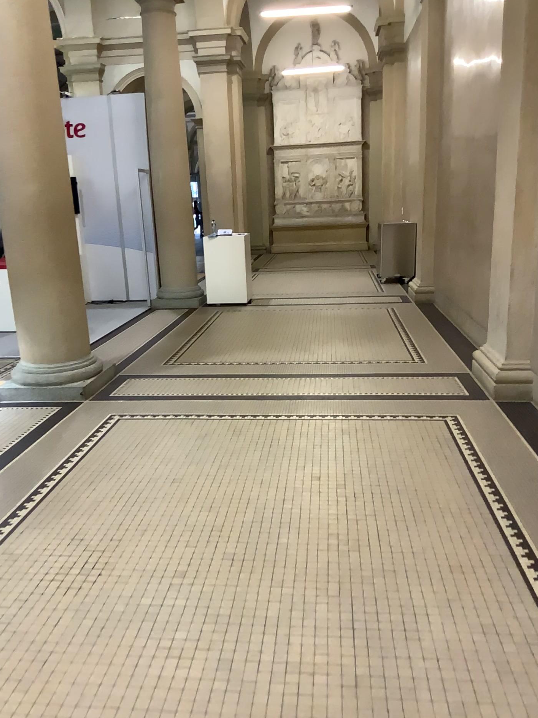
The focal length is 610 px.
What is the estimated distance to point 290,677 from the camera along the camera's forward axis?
194 centimetres

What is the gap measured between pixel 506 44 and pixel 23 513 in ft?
13.4

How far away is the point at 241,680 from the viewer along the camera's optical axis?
194 centimetres

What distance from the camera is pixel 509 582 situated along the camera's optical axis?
2360 millimetres

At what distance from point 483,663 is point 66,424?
3109 mm

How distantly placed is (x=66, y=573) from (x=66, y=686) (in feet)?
2.08

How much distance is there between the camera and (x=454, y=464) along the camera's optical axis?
3.39 meters

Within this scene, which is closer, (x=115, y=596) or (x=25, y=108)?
(x=115, y=596)

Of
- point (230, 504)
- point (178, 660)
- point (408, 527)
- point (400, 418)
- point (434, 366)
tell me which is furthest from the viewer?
point (434, 366)

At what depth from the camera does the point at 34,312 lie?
187 inches

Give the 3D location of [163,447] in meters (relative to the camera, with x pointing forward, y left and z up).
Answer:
(3.80, 0.65, -0.55)

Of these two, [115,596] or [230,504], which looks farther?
[230,504]

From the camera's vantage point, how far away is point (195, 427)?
4132mm

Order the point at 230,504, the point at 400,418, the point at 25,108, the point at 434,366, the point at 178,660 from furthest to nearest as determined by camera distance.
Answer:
the point at 434,366 → the point at 25,108 → the point at 400,418 → the point at 230,504 → the point at 178,660

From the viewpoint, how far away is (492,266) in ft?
14.8

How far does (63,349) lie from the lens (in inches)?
192

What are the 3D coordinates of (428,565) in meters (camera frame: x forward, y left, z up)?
(2.49, -0.65, -0.83)

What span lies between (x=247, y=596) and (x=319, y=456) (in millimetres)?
1351

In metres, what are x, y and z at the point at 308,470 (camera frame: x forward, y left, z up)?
(3.41, -0.22, -0.62)

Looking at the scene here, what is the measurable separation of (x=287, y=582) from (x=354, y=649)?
1.41ft

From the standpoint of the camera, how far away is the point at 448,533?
271 centimetres

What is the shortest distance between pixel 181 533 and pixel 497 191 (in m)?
3.23
